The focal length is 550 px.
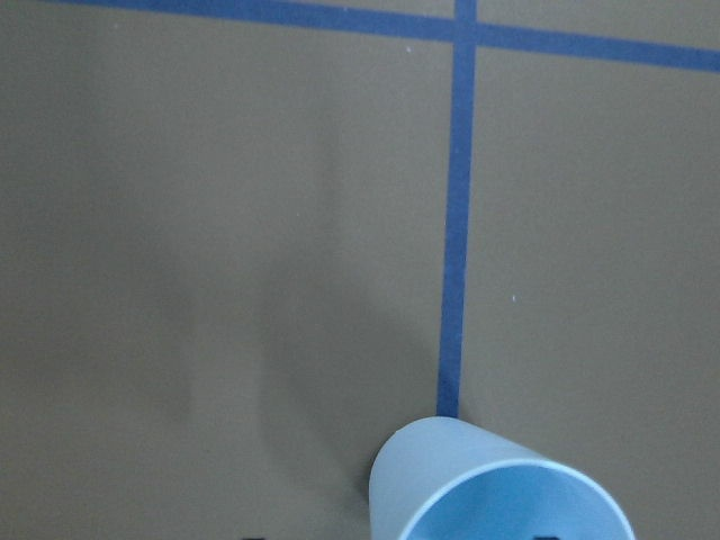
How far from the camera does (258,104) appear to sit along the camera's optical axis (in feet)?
0.799

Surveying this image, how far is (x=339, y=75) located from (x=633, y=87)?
147 millimetres

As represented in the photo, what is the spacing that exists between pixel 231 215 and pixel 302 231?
0.103 feet

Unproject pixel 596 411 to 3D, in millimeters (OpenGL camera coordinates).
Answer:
(94, -70, -273)

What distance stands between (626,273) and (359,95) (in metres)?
0.157

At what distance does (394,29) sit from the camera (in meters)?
0.253

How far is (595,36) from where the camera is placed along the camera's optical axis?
10.65 inches

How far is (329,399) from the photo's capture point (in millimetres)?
250

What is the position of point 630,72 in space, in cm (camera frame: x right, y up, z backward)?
(11.2, 9.9, -27.4)

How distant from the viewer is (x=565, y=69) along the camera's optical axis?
0.879 feet

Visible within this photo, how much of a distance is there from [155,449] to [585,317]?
0.207 meters

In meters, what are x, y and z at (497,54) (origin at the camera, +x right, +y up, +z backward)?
(0.043, 0.103, -0.262)

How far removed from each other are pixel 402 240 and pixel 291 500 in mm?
128

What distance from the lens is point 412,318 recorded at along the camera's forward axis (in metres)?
0.256

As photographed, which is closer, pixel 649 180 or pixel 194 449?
pixel 194 449

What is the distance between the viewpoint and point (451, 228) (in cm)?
25.9

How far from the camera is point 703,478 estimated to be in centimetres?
28.4

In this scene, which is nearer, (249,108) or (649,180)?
(249,108)

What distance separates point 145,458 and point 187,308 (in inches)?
2.64

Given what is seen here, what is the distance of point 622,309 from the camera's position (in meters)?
0.274

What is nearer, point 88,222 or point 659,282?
point 88,222
